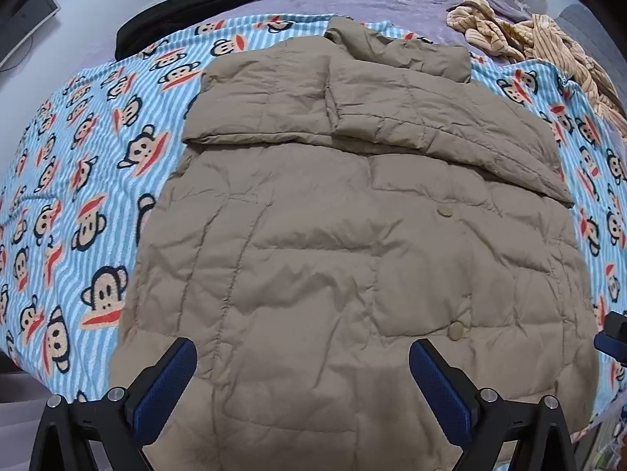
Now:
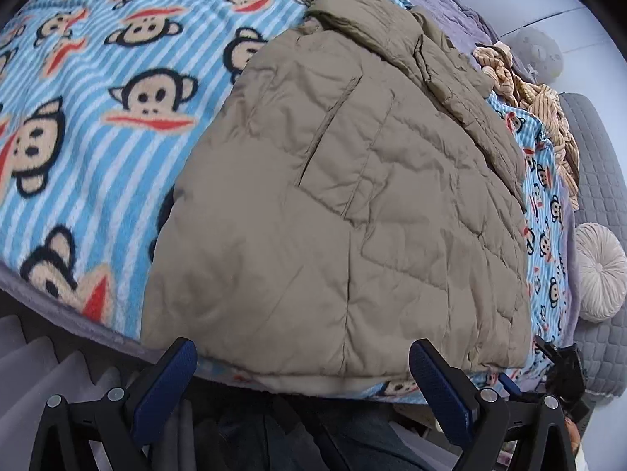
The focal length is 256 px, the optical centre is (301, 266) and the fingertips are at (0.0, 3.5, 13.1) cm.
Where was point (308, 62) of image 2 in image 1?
[163, 236]
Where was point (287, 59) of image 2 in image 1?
[148, 243]
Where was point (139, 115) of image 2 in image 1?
[101, 312]
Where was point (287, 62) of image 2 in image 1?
[148, 248]
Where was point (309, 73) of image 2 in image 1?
[163, 251]
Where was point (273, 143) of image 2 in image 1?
[156, 330]
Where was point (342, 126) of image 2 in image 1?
[193, 296]
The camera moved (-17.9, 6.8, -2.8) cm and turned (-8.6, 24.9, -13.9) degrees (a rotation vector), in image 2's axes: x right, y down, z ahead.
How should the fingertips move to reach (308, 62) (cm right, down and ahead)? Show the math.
Match in image 1: (163, 236)
Lens distortion: too large to triangulate
Depth ≈ 15.0 cm
Right of the camera ≈ 0.5 cm
Down from the camera ≈ -15.5 cm
Offset = (right, down, depth) - fingertips = (0.5, -15.5, 15.0) - (0.0, 3.5, 13.1) = (0.5, -19.0, 1.9) cm
Between the fingers? no
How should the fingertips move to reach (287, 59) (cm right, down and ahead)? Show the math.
Match in image 1: (148, 243)
Lens distortion: too large to triangulate
Depth ≈ 14.3 cm
Right of the camera ≈ -1.1 cm
Down from the camera ≈ -15.2 cm
Offset = (right, down, depth) - fingertips = (-1.1, -15.2, 14.3) - (0.0, 3.5, 13.1) = (-1.1, -18.7, 1.2) cm
Between the fingers? no
